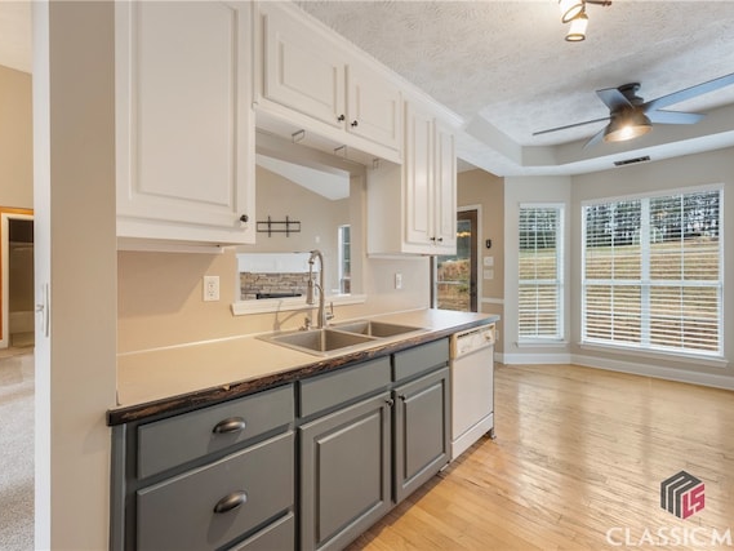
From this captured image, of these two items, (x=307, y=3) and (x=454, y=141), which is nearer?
(x=307, y=3)

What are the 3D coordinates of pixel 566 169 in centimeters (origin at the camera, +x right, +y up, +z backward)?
(251, 133, -466)

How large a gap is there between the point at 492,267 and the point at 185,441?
466 centimetres

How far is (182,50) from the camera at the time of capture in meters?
1.29

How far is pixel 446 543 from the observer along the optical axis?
1.71 m

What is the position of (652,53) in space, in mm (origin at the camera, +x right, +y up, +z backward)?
(1915, 1495, -2515)

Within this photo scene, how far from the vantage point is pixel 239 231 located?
149cm

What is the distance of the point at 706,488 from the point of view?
2189 millimetres

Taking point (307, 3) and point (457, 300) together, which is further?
point (457, 300)

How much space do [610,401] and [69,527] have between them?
162 inches

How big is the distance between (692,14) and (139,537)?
3.40m

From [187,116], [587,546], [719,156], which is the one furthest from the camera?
[719,156]

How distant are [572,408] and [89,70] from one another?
13.0 feet

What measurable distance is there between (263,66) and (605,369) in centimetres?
509

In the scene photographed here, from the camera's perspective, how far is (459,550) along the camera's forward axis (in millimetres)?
1680

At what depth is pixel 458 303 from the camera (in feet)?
18.0

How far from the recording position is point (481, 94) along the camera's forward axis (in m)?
2.81

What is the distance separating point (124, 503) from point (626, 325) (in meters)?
5.32

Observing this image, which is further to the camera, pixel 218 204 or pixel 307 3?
pixel 307 3

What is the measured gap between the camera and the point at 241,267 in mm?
6936

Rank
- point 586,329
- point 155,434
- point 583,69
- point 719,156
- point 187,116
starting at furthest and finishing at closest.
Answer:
point 586,329
point 719,156
point 583,69
point 187,116
point 155,434

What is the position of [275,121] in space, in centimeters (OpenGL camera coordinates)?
(-44, 73, -171)

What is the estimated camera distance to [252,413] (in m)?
1.20
